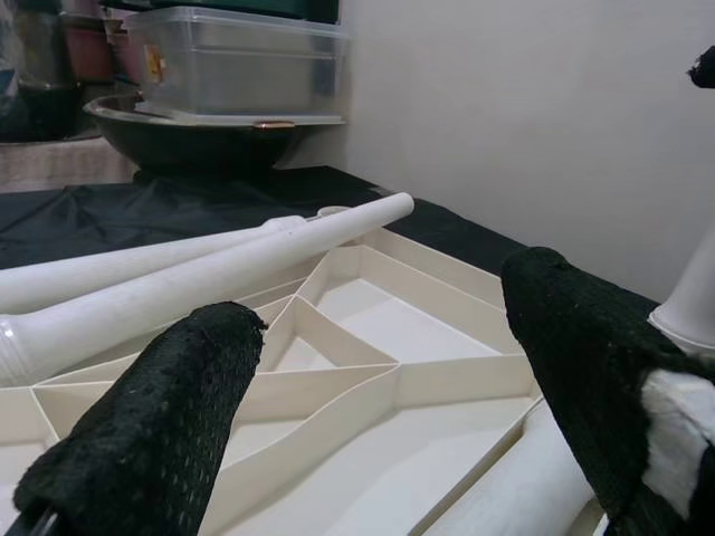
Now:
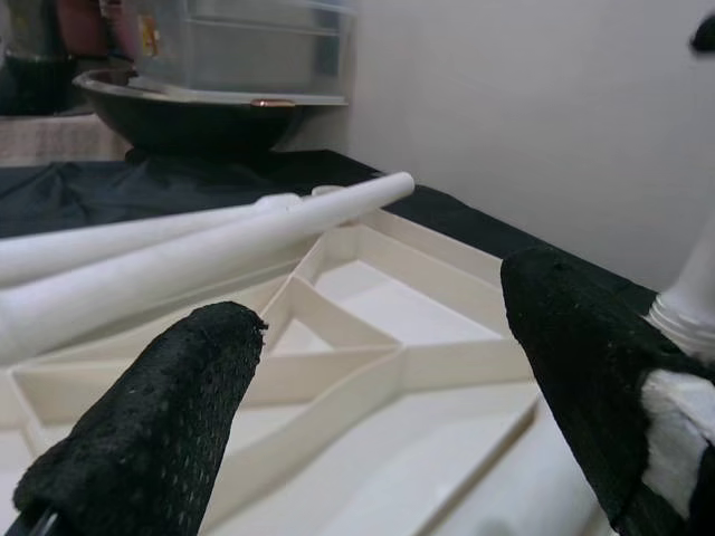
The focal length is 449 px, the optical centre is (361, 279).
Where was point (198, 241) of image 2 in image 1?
[204, 265]
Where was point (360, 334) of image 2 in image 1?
[359, 351]
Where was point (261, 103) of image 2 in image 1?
[263, 125]
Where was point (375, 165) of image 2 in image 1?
[373, 180]
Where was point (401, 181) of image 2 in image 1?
[401, 201]
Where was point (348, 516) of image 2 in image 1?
[348, 524]
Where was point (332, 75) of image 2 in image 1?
[329, 96]
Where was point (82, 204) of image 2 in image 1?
[97, 226]
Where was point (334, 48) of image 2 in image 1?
[331, 71]
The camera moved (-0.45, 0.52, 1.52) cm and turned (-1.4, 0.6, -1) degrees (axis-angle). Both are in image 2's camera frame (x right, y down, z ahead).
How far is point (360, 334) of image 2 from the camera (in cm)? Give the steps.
Match in image 1: (359, 351)
Lens distortion: small
With the camera's turn undone = (359, 351) rotated by (1.4, -0.6, 1) degrees = (353, 340)
Parallax in x = 353 - 360 = -7 px, too small to triangulate
Depth by eye: about 27.9 cm
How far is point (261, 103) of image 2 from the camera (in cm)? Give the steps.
Match in image 1: (263, 125)
Lens distortion: small
With the camera's turn undone = (263, 125) rotated by (1.4, -0.6, 1) degrees = (260, 111)
Parallax in y = 111 - 103 = 8 px, too small to triangulate
Depth by eye: about 61.7 cm
